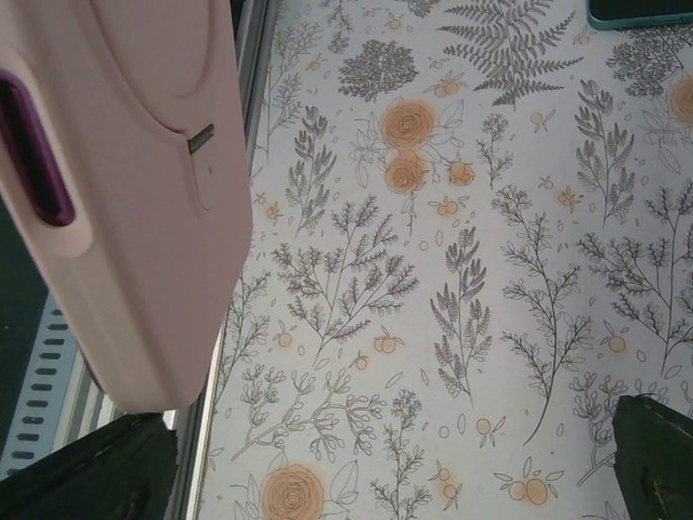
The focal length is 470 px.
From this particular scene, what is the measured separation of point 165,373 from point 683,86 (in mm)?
354

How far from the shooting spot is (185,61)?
0.304 ft

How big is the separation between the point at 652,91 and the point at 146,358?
34.5 centimetres

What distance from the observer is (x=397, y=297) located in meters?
0.299

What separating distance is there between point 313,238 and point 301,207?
0.028 meters

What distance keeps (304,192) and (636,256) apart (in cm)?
22.4

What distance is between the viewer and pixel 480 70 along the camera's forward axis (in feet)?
1.103

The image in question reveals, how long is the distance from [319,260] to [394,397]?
0.343ft

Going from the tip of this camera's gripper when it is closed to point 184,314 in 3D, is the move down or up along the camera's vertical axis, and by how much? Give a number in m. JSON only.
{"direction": "up", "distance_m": 0.025}

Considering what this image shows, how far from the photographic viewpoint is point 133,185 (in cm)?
7.2

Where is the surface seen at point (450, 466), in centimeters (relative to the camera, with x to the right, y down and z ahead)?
(5.9, 11.7, 25.7)

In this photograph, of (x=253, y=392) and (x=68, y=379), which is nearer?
(x=253, y=392)

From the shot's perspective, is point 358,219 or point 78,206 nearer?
point 78,206

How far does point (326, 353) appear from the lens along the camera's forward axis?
0.986 ft

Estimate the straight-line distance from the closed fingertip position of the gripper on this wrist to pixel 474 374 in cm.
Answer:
19.0

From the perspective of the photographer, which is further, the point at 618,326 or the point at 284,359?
the point at 284,359

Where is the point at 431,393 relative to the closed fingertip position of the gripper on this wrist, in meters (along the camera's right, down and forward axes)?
(0.041, 0.045, 0.179)

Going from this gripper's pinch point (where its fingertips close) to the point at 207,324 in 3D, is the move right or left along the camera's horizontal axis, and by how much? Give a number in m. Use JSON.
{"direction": "left", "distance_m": 0.039}

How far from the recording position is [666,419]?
0.248ft

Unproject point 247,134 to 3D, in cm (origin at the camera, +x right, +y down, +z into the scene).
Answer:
(-7.8, -9.9, 37.9)

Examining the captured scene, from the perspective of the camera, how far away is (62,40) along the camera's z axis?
58 mm

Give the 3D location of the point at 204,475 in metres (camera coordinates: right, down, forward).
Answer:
(-0.089, 0.135, 0.298)

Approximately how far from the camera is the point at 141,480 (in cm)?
8.9

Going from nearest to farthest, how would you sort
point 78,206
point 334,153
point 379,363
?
point 78,206
point 379,363
point 334,153

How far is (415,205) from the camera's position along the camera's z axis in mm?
316

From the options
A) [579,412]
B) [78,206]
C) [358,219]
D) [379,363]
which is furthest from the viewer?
[358,219]

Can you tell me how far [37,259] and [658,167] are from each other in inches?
12.71
